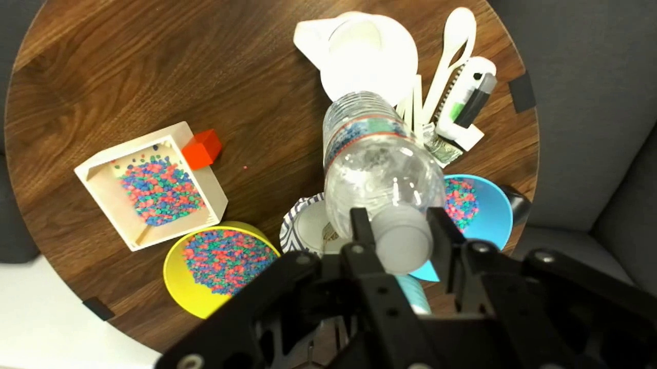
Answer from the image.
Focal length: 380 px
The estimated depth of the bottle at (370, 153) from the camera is 193 mm.
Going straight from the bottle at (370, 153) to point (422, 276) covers 433 mm.
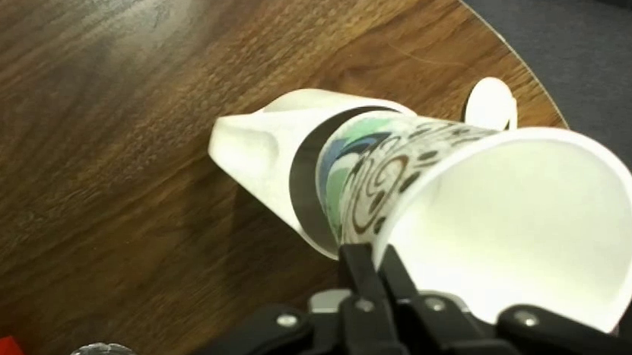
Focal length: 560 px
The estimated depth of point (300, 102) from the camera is 320 mm.
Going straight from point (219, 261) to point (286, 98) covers 115 mm.
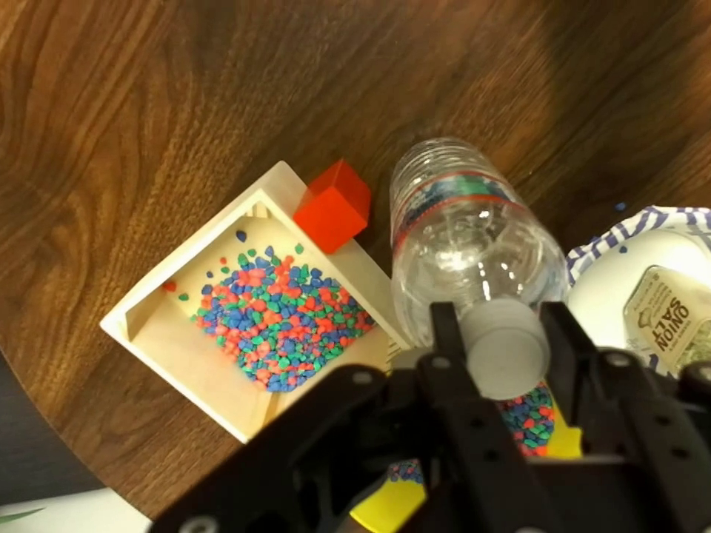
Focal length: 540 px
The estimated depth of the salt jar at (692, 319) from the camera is 298 mm.
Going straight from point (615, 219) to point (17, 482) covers 1246 mm.
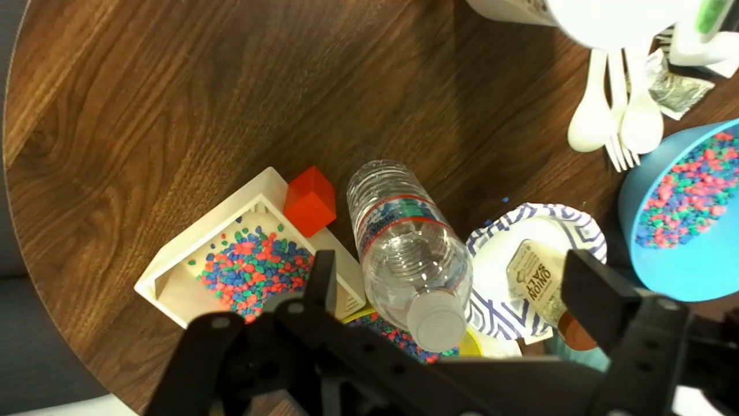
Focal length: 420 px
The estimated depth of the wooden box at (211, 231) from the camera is 320 mm.
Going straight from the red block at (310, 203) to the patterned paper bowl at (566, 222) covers 237 mm.
